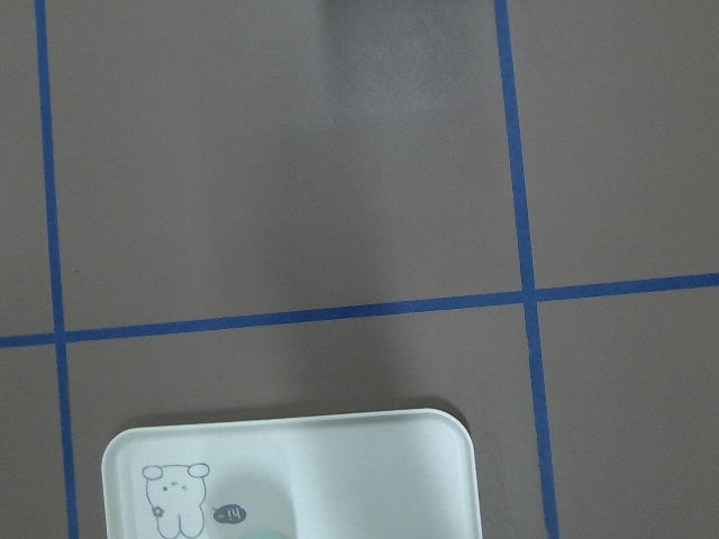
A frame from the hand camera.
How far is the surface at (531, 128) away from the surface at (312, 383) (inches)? 10.7
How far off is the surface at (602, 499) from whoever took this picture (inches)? 15.7
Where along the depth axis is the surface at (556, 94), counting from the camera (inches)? 16.1
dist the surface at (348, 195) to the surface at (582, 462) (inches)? 11.0
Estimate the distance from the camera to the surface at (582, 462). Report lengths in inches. 15.8
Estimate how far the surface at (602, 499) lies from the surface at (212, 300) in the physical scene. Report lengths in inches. 13.7
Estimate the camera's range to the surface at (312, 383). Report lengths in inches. 16.8
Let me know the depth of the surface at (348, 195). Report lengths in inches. 16.8
